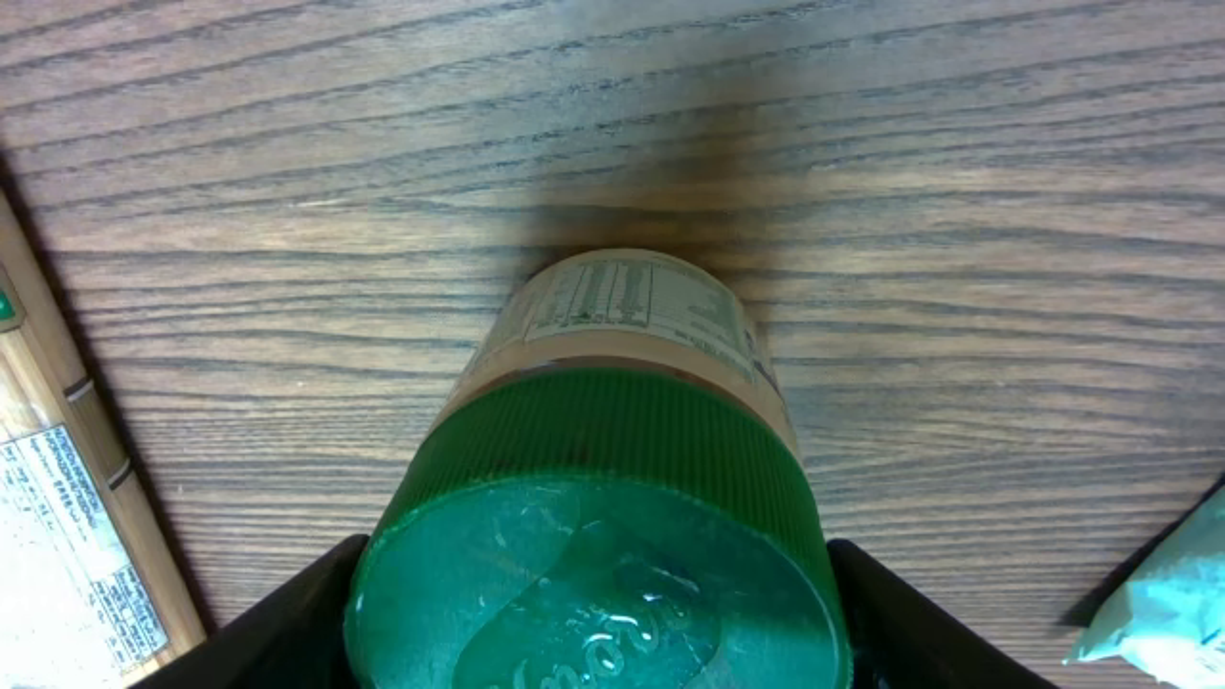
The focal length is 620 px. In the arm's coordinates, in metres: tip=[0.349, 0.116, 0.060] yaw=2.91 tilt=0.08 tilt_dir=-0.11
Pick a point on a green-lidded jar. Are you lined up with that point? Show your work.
Green-lidded jar: at (598, 555)
Spot straight below the gripper: (605, 569)
Error right in the picture ≈ 0.001 m
Error up in the picture ≈ 0.020 m
Picture right, in the arm's axes = (cos(yaw), sin(yaw)) = (cos(2.91), sin(2.91)) = (-0.973, 0.230)
Picture up, in the arm's axes = (-sin(yaw), cos(yaw)) = (-0.230, -0.973)
Move = error right × picture right + error up × picture up = 0.001 × (-0.973, 0.230) + 0.020 × (-0.230, -0.973) = (-0.006, -0.019) m
Target = tip + move = (0.349, 0.116) + (-0.006, -0.019) = (0.343, 0.097) m
Length of the move = √((-0.006)² + (-0.019)²) = 0.01992 m
Lined up (within 0.02 m)? 0.01992 < 0.02, so yes
